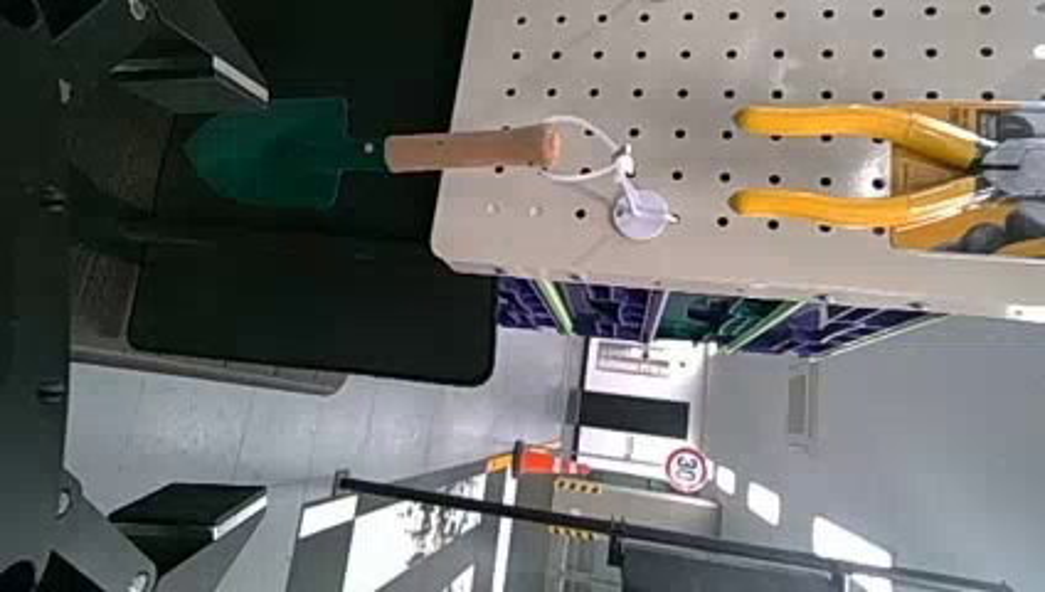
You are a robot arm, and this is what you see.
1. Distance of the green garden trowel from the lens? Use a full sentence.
Looking through the camera, the green garden trowel is about 28.7 centimeters away.
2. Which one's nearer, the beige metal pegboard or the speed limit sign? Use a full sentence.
Out of the beige metal pegboard and the speed limit sign, closest to the camera is the beige metal pegboard.
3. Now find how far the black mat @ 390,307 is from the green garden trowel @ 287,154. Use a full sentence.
The real-world distance between the green garden trowel @ 287,154 and the black mat @ 390,307 is approximately 14.1 centimeters.
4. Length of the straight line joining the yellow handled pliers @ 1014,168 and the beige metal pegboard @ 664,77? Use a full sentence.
Taking depth into account, the yellow handled pliers @ 1014,168 and the beige metal pegboard @ 664,77 are 19.5 centimeters apart.
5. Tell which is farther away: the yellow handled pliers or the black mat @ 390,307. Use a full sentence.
As for the yellow handled pliers and the black mat @ 390,307, the farther away is the black mat.
